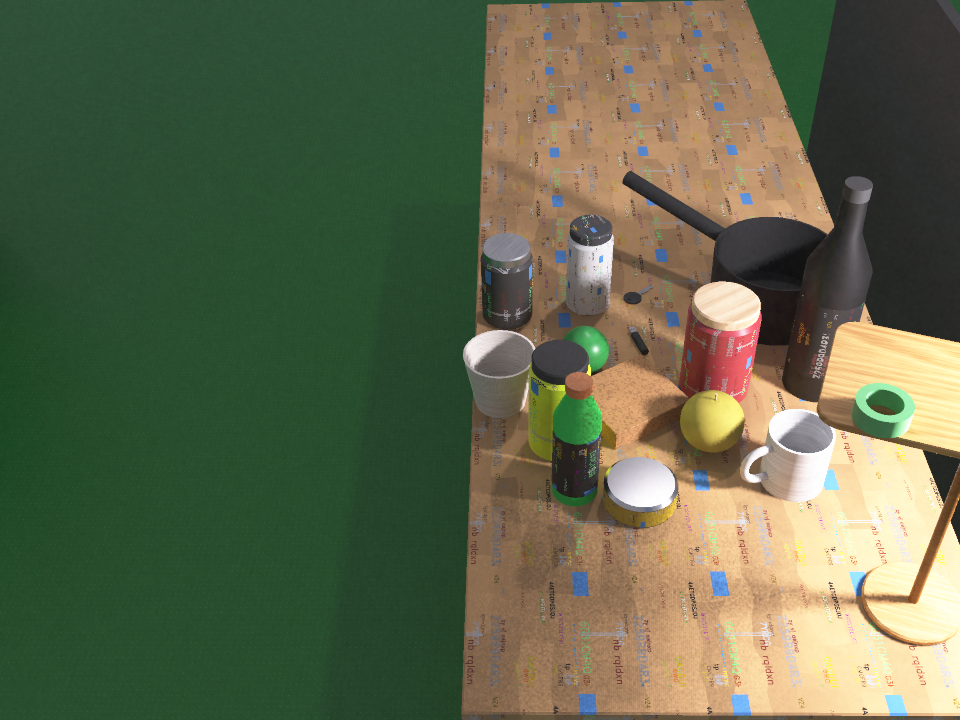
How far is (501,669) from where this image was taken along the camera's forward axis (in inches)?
43.54

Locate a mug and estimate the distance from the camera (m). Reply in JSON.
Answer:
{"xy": [787, 465], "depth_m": 1.228}

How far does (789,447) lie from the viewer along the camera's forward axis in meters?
1.302

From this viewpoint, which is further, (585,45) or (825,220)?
(585,45)

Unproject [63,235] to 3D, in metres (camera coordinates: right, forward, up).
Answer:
(-1.223, 3.196, 0.366)

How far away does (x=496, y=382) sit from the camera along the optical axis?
132.1cm

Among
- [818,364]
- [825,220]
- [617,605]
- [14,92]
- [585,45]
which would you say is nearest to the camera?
[617,605]

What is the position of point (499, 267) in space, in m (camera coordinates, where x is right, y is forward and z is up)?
(0.026, 1.436, 0.122)

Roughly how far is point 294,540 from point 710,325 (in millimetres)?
1289

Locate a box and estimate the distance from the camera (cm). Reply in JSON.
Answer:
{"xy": [635, 401], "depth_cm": 135.5}

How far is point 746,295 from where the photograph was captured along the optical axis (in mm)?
1321

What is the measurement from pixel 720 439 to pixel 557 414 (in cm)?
21.8

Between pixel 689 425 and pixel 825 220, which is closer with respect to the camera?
pixel 689 425

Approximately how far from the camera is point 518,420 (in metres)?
1.374

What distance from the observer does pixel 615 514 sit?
48.76 inches

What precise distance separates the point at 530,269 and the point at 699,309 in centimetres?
25.6

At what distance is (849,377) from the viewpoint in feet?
3.224

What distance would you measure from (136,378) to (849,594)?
2004 millimetres

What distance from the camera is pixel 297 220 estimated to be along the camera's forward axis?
10.565 ft
